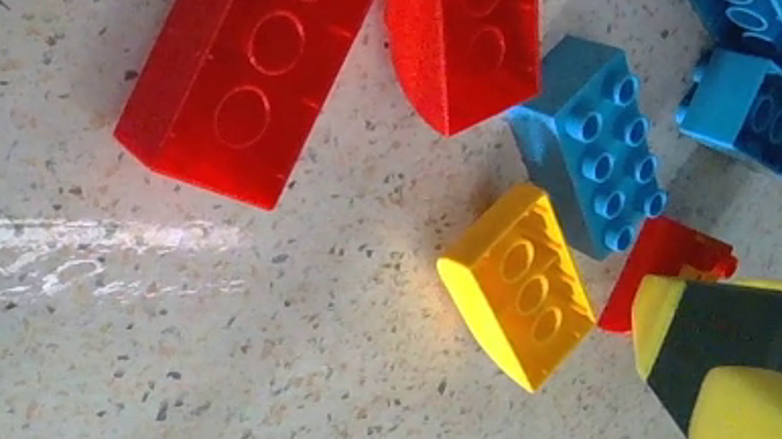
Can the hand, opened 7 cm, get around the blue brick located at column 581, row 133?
Yes.
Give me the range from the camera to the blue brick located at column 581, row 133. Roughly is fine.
21 cm.
